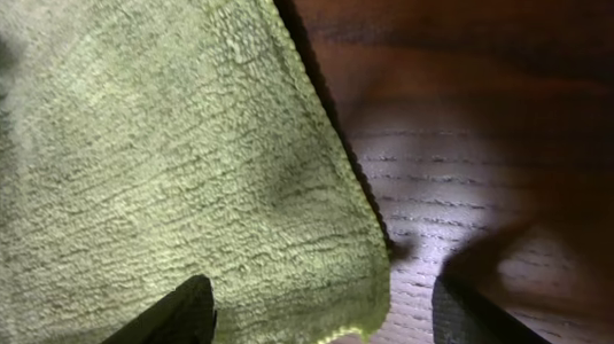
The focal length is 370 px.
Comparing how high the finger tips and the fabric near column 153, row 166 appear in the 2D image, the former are lower.
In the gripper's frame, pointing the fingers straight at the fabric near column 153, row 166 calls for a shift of 5.4 centimetres to the left and 2.1 centimetres up.
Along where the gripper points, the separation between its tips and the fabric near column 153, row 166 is 3.7 centimetres.
